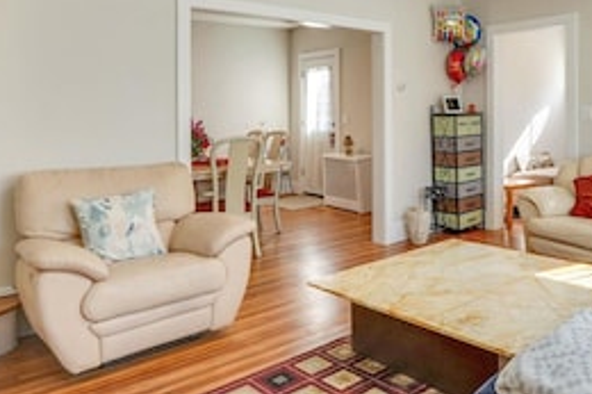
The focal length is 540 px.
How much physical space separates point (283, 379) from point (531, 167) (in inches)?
184

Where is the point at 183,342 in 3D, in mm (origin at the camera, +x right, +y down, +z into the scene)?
(-537, 746, 3288)

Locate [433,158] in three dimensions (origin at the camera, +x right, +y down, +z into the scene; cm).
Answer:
(144, -41, 529)

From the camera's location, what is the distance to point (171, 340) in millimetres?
3198

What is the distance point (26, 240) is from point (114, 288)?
0.64 m

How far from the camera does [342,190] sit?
6887mm

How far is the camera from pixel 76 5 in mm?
3426

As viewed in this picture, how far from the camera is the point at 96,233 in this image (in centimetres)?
319

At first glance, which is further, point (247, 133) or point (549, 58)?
point (247, 133)

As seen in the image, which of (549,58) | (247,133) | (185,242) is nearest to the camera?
(185,242)

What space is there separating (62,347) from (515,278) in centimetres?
210

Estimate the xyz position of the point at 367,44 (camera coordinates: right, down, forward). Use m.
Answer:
(0.94, -1.91, 6.46)

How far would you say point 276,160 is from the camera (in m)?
6.07

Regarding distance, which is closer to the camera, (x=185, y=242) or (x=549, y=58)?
(x=185, y=242)

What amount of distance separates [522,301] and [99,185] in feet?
7.90

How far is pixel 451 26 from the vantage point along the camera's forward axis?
192 inches

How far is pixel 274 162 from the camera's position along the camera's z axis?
5955mm

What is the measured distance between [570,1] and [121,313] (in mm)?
4135

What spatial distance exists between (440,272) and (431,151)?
2.75 m

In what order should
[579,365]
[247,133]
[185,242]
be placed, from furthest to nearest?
[247,133] → [185,242] → [579,365]

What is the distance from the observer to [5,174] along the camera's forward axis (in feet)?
11.1

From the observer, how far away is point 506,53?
5962mm
